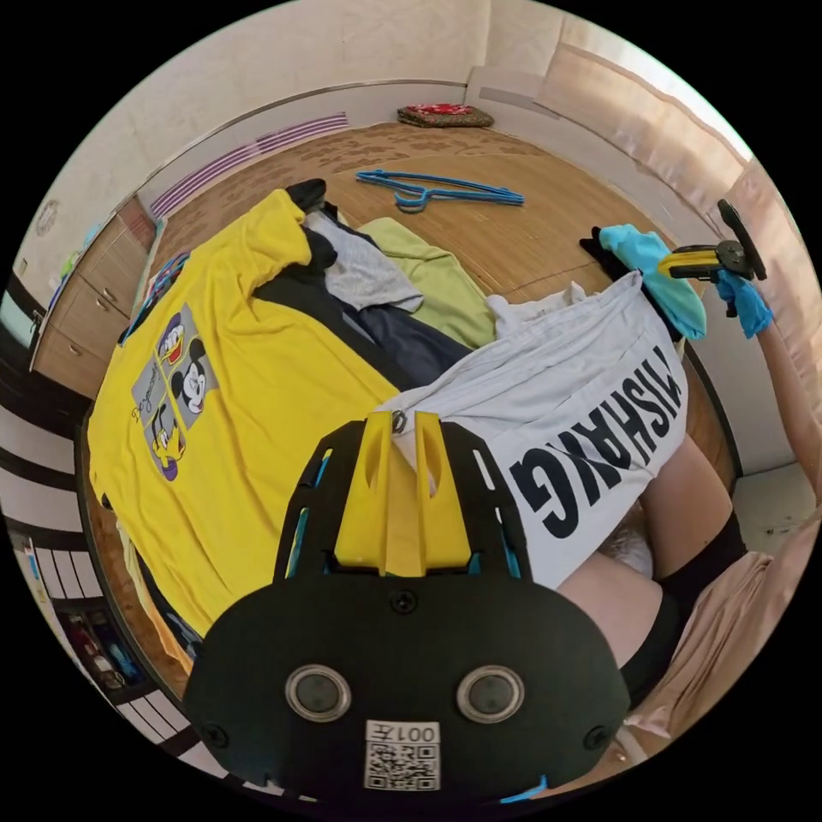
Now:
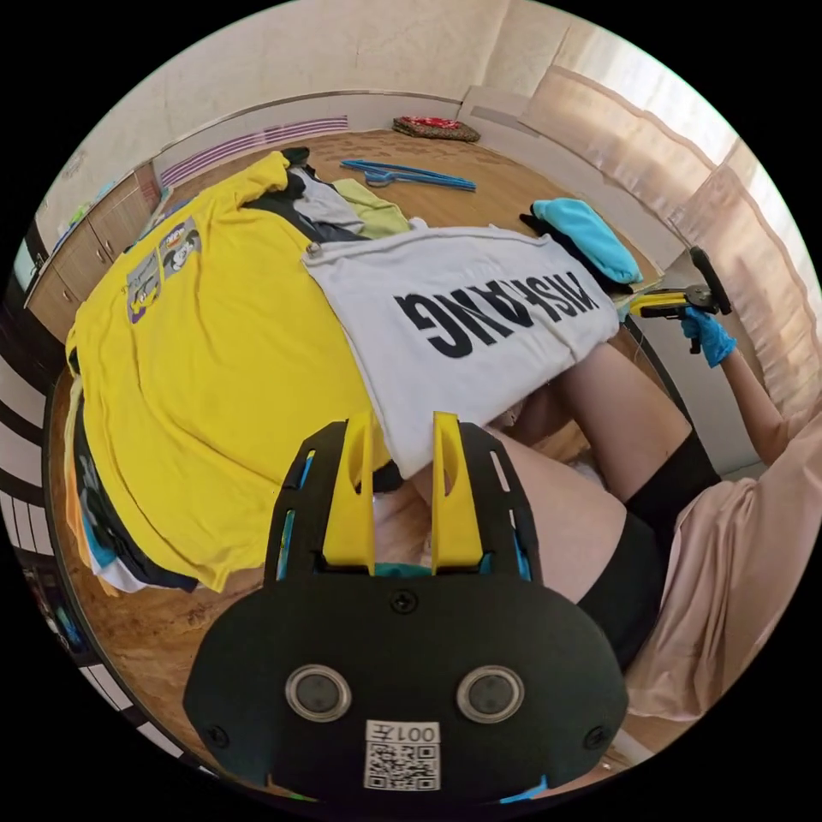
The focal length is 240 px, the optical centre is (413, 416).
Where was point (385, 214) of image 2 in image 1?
[440, 267]
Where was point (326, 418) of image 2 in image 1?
hidden
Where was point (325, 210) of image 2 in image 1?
[370, 283]
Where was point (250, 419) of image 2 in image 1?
hidden
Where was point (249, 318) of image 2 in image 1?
hidden
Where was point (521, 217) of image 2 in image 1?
[581, 244]
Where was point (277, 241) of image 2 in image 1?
[328, 376]
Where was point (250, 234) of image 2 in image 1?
[281, 357]
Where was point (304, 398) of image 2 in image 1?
hidden
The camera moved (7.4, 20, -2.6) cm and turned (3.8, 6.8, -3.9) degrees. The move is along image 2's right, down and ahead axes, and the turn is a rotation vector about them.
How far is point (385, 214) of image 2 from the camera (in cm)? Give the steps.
Match in image 1: (440, 267)
Lens distortion: too large to triangulate
Depth by eye ≈ 37.8 cm
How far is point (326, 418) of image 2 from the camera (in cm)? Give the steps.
Match in image 1: hidden, so can't triangulate
Depth by eye ≈ 21.2 cm
